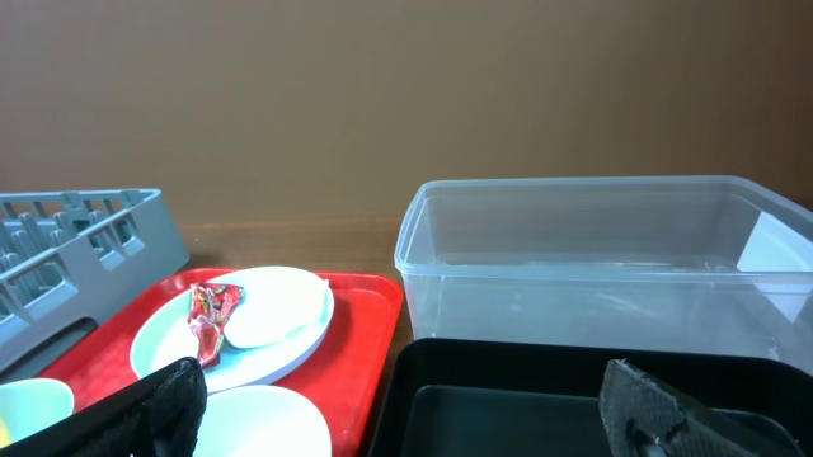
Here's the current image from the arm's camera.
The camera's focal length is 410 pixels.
Input: To get my fingers lined up with the black tray at (489, 399), which way and how far do I move sideways?
Output: Right 6.5 centimetres.
Input: Report the horizontal and vertical correction that brings the gripper in line with the white plate at (263, 420).
Output: Left 9.1 centimetres, down 15.5 centimetres.
Input: would 50 centimetres of forward travel leave the gripper short of the red tray at (337, 376)
(Y/N)
Output: N.
Input: How far does the arm still need to advance before the fingertips are even with the black tray at (489, 399)?
Output: About 15.8 centimetres.
Input: Estimate depth: the white plate at (263, 420).
Output: About 26.7 centimetres.
